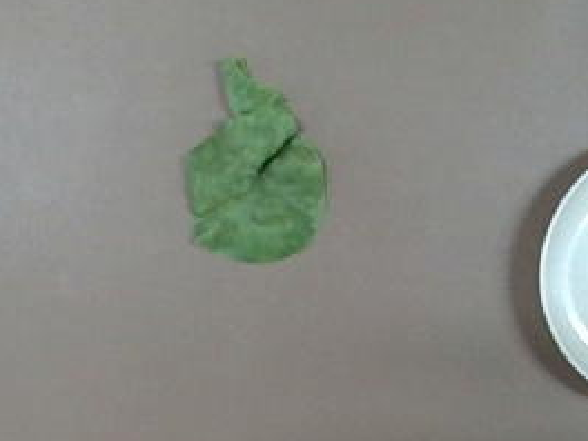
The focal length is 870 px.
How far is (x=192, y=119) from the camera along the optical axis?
630 millimetres

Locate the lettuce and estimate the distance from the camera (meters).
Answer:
[257, 177], 0.627 meters

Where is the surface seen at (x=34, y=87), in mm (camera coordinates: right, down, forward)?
(-188, -95, 619)

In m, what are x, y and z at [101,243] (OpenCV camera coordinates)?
(-0.141, 0.017, 0.623)

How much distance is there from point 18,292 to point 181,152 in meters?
0.157

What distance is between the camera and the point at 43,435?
61.8 centimetres

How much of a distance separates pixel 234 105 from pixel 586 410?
34.6 centimetres

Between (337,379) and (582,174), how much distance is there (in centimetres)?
23.3

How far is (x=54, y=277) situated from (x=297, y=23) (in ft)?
0.833

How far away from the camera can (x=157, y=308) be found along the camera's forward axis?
0.627 meters

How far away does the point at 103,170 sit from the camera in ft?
2.045

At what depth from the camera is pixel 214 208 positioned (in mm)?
628

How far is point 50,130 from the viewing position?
62.0 centimetres

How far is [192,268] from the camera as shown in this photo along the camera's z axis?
0.629 metres

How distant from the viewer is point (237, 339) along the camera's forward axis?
632 mm
